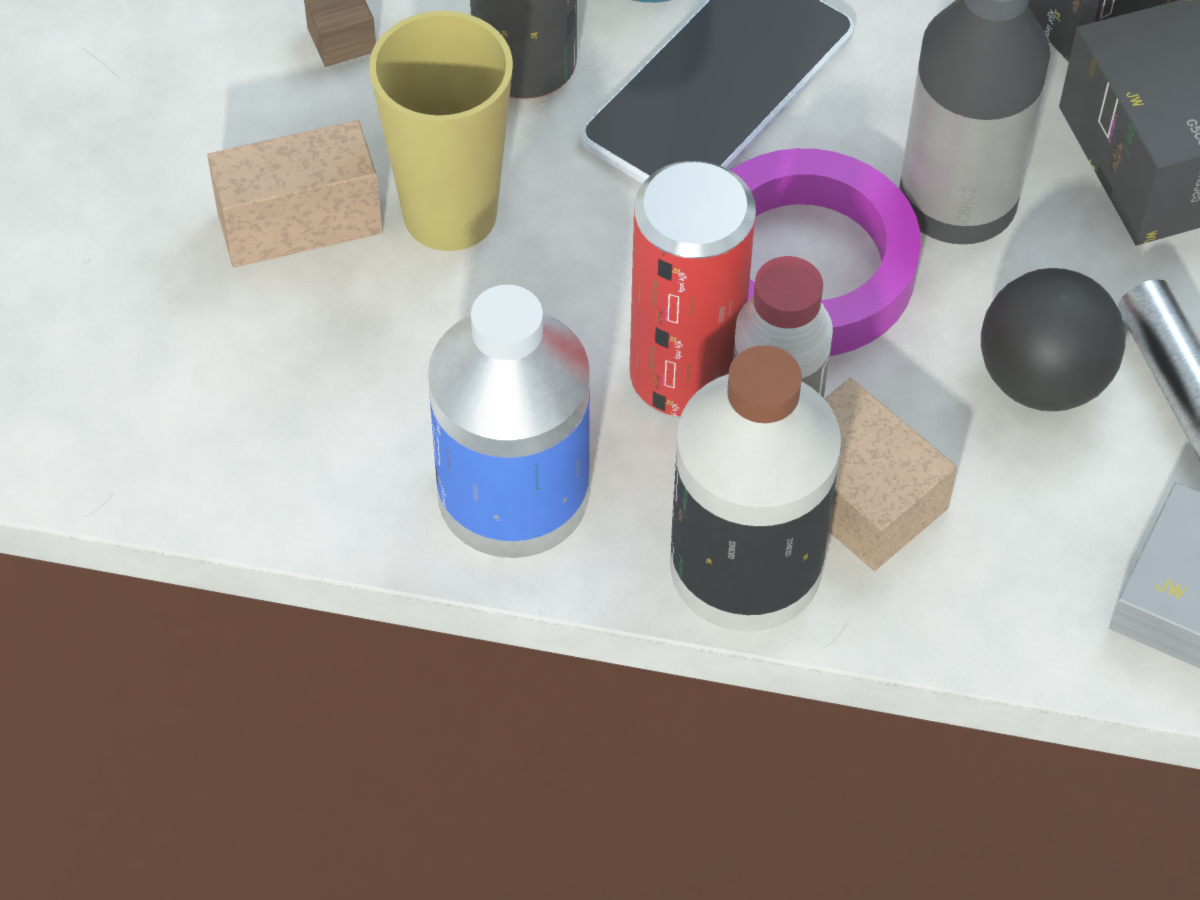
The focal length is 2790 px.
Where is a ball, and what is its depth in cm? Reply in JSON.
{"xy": [1053, 339], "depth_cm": 126.4}
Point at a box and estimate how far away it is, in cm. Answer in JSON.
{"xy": [296, 193], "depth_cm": 132.4}
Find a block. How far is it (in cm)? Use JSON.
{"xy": [340, 29], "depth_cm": 140.7}
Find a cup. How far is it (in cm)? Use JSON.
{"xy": [444, 148], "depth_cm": 128.5}
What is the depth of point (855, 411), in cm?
127.0
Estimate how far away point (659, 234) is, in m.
1.204
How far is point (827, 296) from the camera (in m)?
1.351
